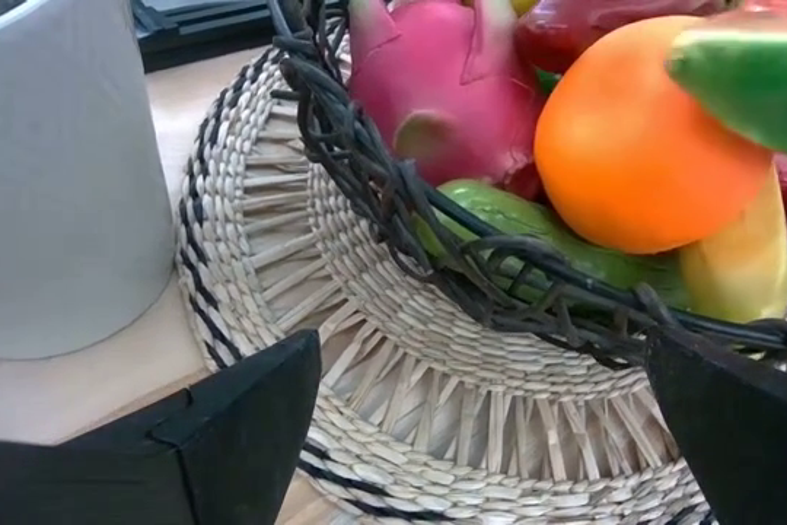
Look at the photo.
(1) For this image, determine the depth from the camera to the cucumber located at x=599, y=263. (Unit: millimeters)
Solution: It's roughly 168mm from the lens.
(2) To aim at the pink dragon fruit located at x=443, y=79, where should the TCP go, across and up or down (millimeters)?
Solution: Adjust 9mm left and 61mm up.
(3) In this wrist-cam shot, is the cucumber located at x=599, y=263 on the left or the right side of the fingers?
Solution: Right, I think.
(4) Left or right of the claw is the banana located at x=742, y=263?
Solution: Right, I think.
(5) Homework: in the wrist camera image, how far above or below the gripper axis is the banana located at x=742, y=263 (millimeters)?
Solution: Go 2mm up.
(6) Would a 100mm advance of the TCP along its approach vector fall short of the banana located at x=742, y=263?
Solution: No
